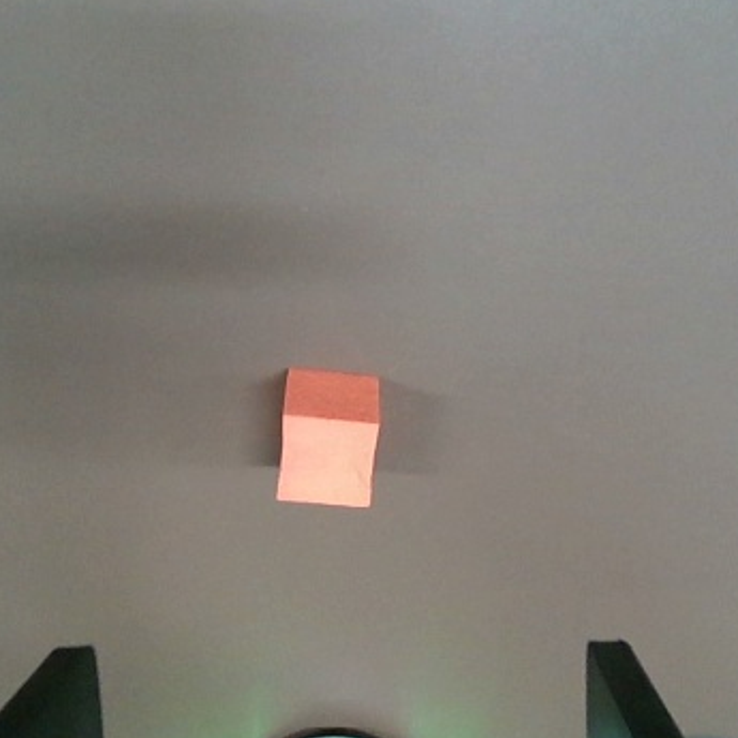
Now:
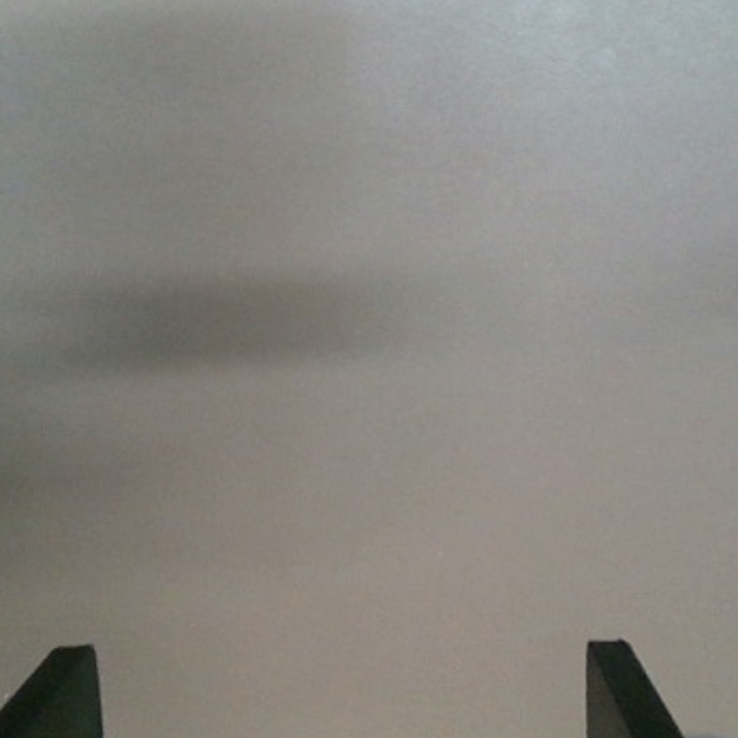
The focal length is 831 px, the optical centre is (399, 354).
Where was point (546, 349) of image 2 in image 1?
[414, 12]
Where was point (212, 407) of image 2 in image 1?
[120, 30]
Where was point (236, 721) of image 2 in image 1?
[119, 355]
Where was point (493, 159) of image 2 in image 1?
out of view
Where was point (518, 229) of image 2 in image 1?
out of view
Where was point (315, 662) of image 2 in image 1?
[193, 302]
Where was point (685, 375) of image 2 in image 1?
[530, 54]
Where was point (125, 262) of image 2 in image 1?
out of view
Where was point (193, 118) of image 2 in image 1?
out of view
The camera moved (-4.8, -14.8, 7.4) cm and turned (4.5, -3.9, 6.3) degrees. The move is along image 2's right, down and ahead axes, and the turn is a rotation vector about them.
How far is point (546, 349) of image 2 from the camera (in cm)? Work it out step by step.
Same point in image 1: (414, 12)
Lens distortion: small
Without the rotation = (414, 12) rotated by (-4.5, 3.9, -6.3) degrees = (436, 83)
Shift in y = 83 - 349 = -266 px
Pixels from centre = 83 - 354 = -271 px
Depth = (focal length * move down - pixels from centre * move ahead) / shift = (831 * (-14.8) - (-271) * 7.4) / (-266) = (-12298.8 - (-2005.4)) / (-266) = -10293.4 / (-266) = 38.7 cm
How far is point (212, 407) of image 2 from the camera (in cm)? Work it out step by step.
Same point in image 1: (120, 30)
Lens distortion: small
Without the rotation = (120, 30) rotated by (-4.5, 3.9, -6.3) degrees = (159, 137)
Shift in y = 137 - 407 = -270 px
Pixels from centre = 137 - 354 = -217 px
Depth = (focal length * move down - pixels from centre * move ahead) / shift = (831 * (-14.8) - (-217) * 7.4) / (-270) = (-12298.8 - (-1605.8)) / (-270) = -10693 / (-270) = 39.6 cm
